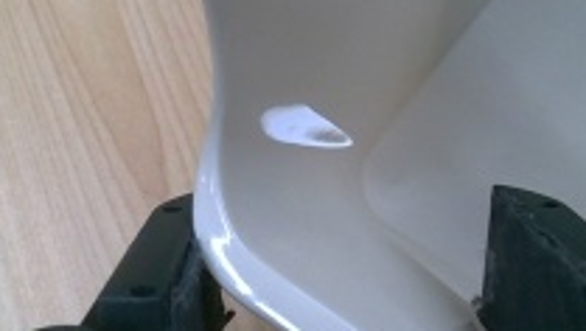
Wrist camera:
the spot at pixel (68, 113) depth estimate: 0.158m
nearest pick (the spot at pixel (503, 231), the spot at pixel (152, 326)): the spot at pixel (152, 326)
the spot at pixel (43, 273) / the spot at pixel (503, 231) distance: 0.101m
